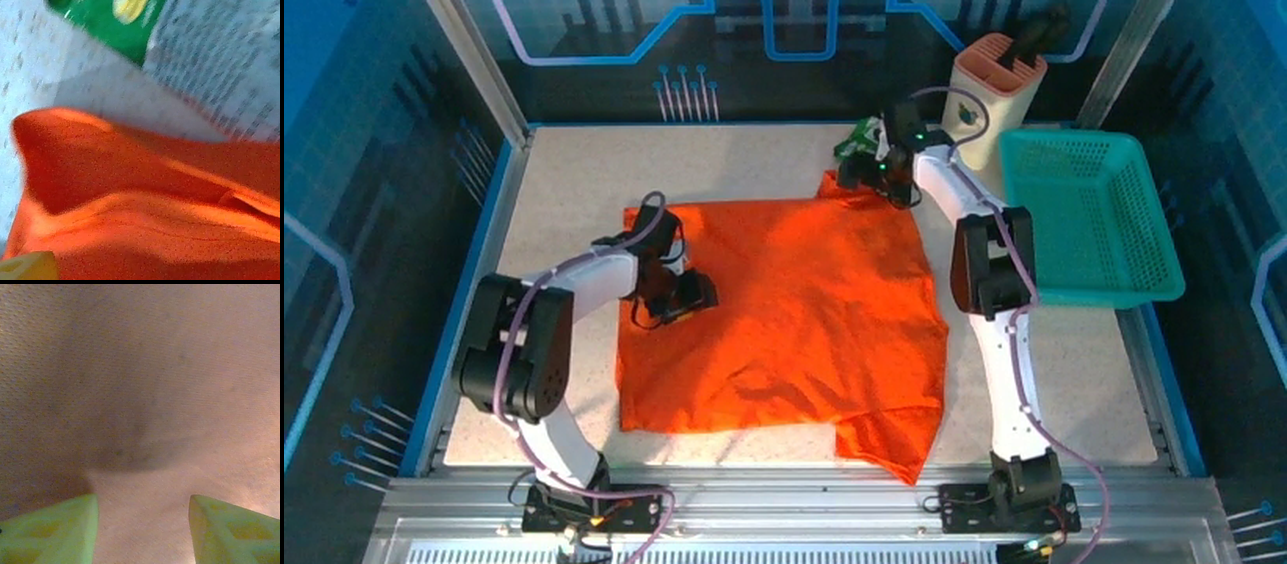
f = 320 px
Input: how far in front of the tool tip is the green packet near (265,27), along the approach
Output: About 0.009 m
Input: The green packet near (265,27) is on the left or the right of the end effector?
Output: Right
